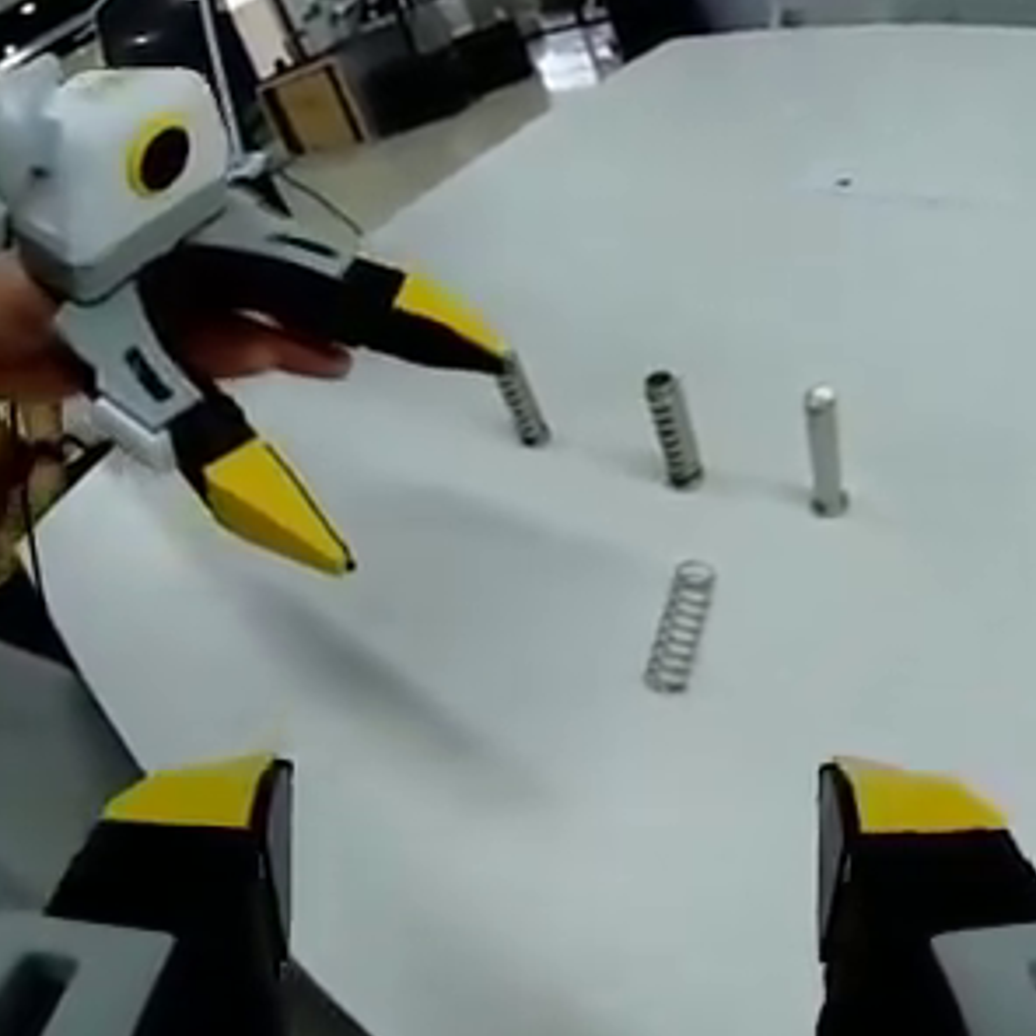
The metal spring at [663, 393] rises 5.7 centimeters from the table.
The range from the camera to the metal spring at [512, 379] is 36.8 centimeters.
